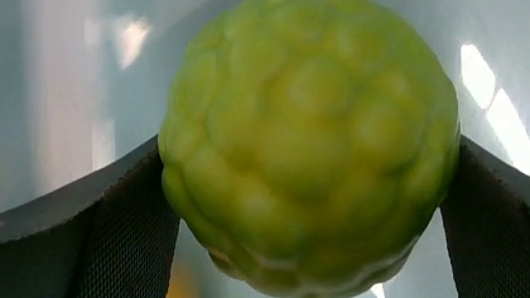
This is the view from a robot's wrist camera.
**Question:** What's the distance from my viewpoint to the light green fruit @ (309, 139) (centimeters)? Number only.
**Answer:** 9.5

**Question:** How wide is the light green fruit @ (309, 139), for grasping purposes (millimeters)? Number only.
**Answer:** 68

